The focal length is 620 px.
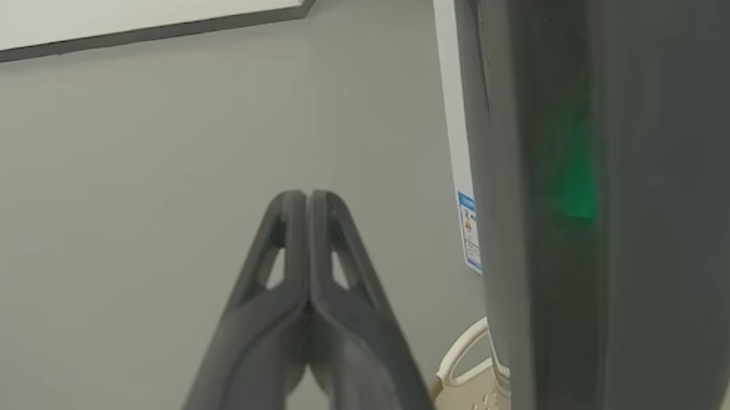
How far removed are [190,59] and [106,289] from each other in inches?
42.07

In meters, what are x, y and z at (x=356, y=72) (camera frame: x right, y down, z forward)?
(-0.029, -0.322, 1.472)

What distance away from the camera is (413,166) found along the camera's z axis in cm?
108.3

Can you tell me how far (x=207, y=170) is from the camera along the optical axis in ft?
3.92

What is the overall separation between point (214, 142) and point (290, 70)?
1.233ft

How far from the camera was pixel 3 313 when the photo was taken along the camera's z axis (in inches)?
35.87

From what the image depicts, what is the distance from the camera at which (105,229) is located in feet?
3.50

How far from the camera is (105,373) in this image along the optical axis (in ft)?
2.56

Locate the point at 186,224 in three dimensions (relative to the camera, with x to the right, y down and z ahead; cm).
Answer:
(-31.7, 3.5, 104.3)

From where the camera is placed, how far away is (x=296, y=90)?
1454 mm

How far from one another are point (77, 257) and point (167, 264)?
0.19 metres

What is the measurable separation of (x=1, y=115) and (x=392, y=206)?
1333 mm

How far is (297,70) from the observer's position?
5.129ft

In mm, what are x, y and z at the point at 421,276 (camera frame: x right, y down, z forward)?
(70, 95, 854)

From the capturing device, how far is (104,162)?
1301mm

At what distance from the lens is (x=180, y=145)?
4.307 ft
